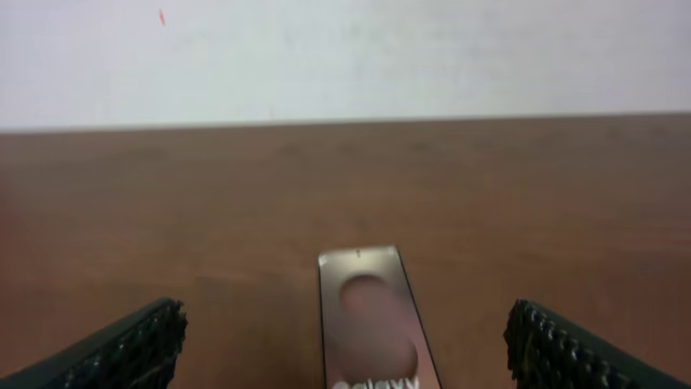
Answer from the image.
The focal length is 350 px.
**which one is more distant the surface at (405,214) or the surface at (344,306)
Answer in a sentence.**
Measured from the camera, the farther of the surface at (405,214) and the surface at (344,306) is the surface at (405,214).

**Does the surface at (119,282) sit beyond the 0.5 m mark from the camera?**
No

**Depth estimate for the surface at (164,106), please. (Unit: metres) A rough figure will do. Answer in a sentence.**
The distance between the lens and the surface at (164,106) is 0.56 m.

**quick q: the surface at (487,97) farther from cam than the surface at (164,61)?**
Yes

